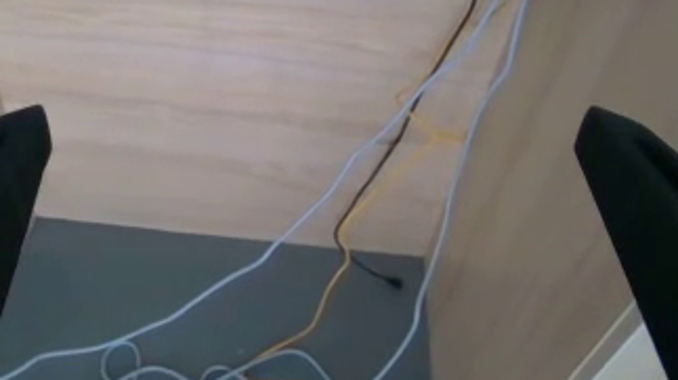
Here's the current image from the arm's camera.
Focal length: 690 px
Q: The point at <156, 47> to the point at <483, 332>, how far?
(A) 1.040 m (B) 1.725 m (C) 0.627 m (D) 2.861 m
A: (C)
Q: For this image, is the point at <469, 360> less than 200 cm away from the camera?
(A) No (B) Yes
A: (B)
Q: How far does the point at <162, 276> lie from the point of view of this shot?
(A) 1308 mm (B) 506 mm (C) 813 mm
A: (A)
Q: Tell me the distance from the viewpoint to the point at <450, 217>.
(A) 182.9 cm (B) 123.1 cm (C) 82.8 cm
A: (B)
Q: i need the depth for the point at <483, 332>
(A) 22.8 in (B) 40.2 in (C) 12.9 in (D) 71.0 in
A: (B)
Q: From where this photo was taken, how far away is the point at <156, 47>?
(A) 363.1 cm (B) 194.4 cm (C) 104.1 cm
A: (C)
